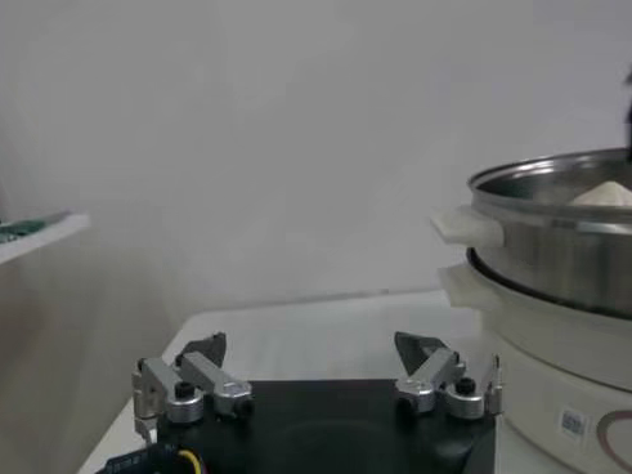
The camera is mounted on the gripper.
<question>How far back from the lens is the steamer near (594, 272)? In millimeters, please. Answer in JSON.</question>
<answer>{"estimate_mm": 286}</answer>
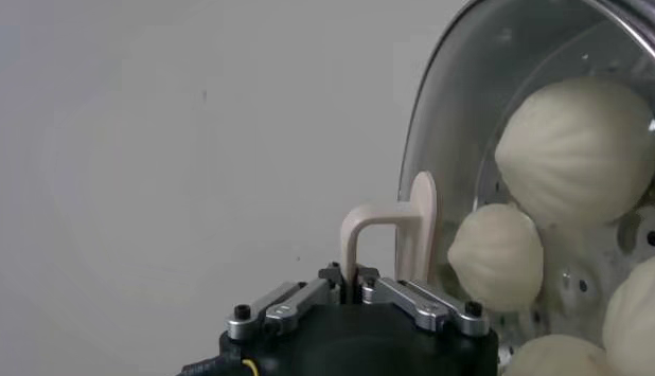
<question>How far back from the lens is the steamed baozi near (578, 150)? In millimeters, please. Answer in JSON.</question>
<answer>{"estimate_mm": 161}</answer>
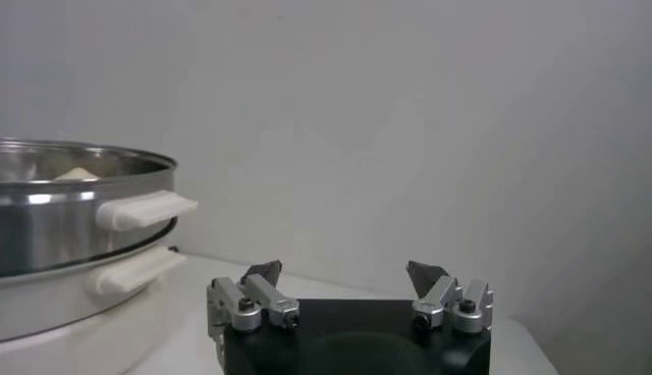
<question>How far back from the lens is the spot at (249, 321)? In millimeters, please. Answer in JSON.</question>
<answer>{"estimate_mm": 139}</answer>
